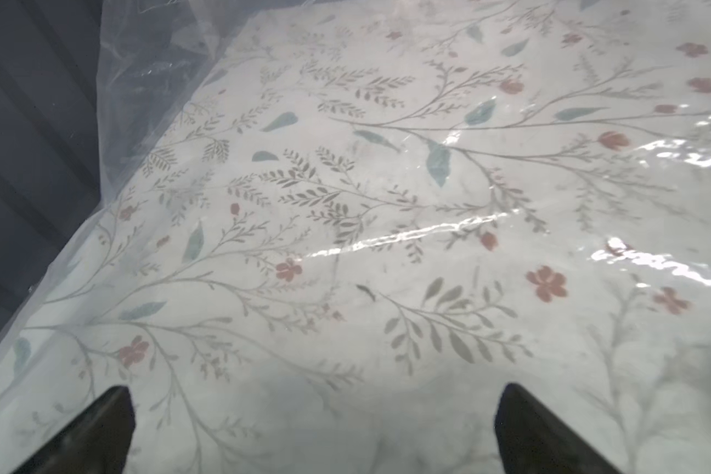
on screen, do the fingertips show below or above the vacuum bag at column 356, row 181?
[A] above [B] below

[B]

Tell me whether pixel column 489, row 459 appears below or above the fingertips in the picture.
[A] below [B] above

[A]

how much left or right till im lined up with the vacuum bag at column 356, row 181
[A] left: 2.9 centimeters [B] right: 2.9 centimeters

[B]

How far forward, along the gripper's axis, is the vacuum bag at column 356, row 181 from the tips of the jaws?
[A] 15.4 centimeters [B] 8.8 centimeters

[A]

